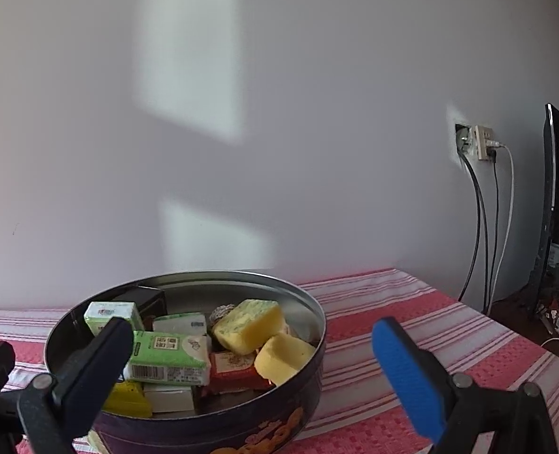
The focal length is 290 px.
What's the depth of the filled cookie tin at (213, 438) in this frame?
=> 0.131 metres
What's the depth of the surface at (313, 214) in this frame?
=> 0.476 metres
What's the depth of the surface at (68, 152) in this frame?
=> 0.346 metres
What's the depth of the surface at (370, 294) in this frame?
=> 0.426 metres
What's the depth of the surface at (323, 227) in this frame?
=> 0.486 metres
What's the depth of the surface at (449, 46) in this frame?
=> 0.502 metres
